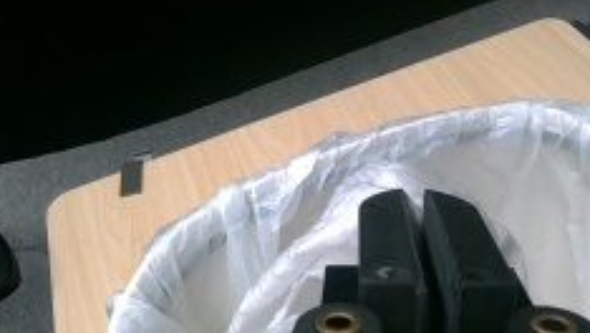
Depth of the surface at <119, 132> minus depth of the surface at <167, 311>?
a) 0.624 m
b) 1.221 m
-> b)
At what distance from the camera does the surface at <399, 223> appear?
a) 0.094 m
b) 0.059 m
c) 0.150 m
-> a)
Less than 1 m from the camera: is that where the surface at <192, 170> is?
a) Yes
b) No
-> a)
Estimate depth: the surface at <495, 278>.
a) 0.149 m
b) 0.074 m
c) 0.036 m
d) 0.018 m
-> b)
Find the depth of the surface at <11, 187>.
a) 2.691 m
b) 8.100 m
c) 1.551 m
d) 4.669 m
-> c)
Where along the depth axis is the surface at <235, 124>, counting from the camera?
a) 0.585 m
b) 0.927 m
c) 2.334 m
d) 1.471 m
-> d)
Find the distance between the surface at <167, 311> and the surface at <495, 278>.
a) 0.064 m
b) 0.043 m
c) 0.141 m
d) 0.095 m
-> c)
